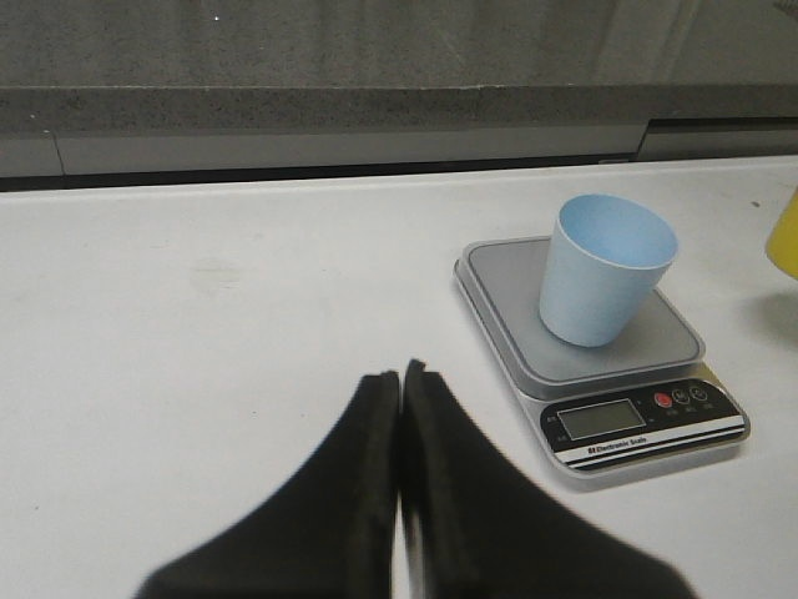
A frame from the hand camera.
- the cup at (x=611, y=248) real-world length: 101 mm
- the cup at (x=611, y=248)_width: 65 mm
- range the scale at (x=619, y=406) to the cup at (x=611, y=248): 105 mm
